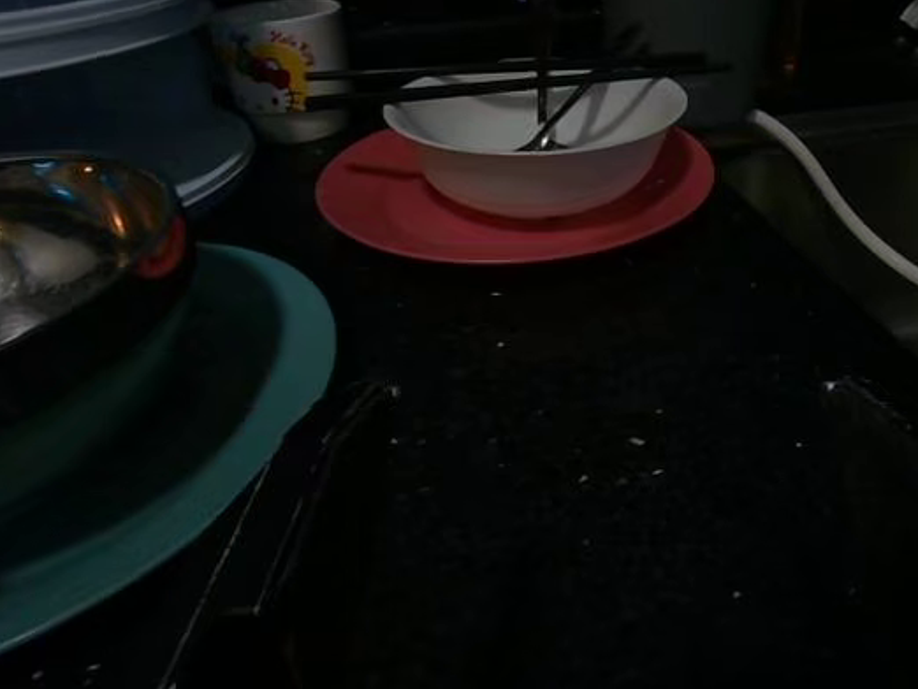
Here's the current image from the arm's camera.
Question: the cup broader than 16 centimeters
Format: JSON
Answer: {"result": false}

